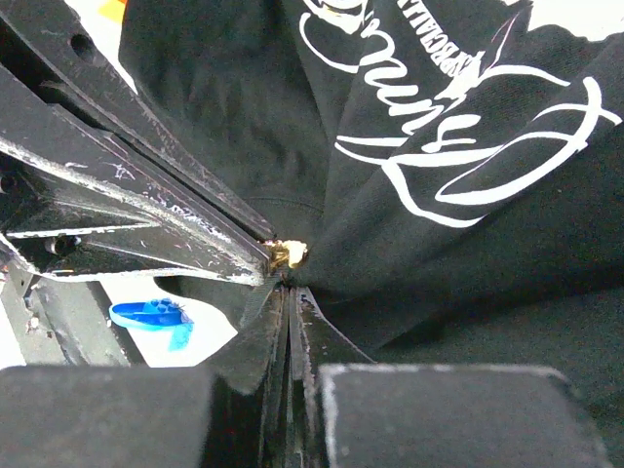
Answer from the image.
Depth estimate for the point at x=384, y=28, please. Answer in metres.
0.187 m.
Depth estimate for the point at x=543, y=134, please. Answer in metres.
0.135 m.
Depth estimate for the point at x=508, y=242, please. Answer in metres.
0.147 m.
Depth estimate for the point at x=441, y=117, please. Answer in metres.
0.159 m.
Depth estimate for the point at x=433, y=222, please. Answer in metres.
0.141 m.
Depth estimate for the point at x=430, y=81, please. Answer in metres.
0.172 m.
